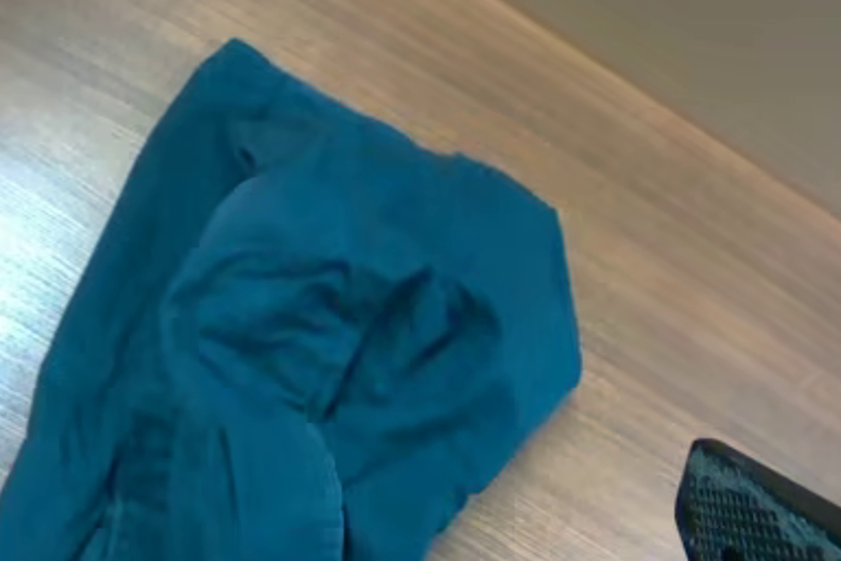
Query: Along the gripper's pointing direction, how far is the fingertip plane from the cloth at pixel (312,362)? Answer in millimetres. Leave out the unit.
Result: 260
Query: left or right to line up w/ the cloth at pixel (312,362)?
Result: left
